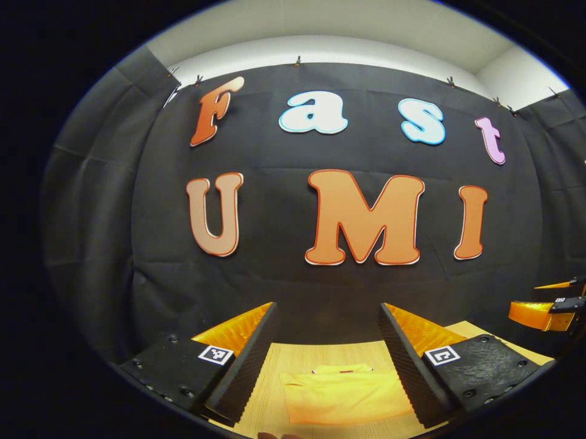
Question: Pixel 220,339 vs pixel 240,303: is the first one nearer the camera?
Answer: yes

Question: What depth would a depth sensor at the camera report for pixel 268,188 (centimetres)?
Answer: The depth is 62.4 centimeters.

Question: Determine whether pixel 260,172 is located at a distance greater than 40 centimeters from the camera.
Answer: yes

Question: How far is pixel 350,167 from me, looking through this camera (centimetres)?
Answer: Roughly 57.4 centimeters from the viewpoint.

Question: What is the depth value of pixel 248,92 (centimetres)?
Answer: 63.4 centimeters from the camera.

